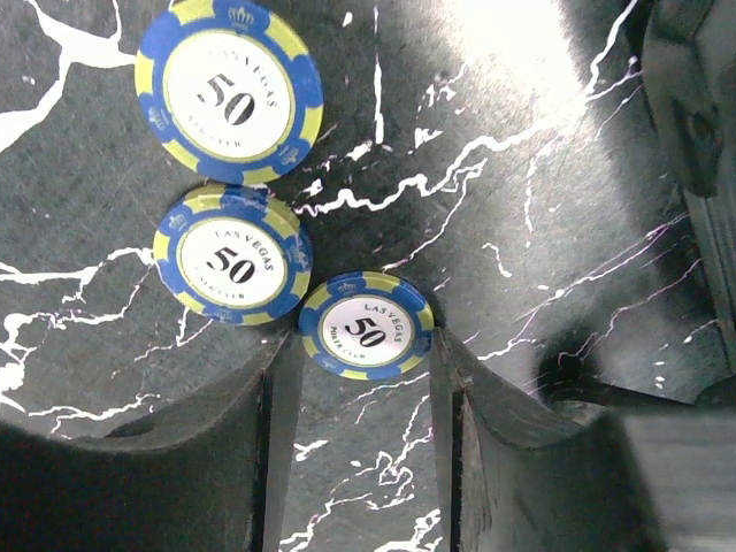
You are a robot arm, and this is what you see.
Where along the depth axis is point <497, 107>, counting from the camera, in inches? 4.4 in or so.
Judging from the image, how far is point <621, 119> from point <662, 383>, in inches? I get 3.8 in.
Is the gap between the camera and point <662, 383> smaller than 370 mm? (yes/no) yes
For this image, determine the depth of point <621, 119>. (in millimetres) Around 111 mm.
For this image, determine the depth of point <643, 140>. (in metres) 0.114 m.
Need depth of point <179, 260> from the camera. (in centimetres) Maybe 13.0 cm.
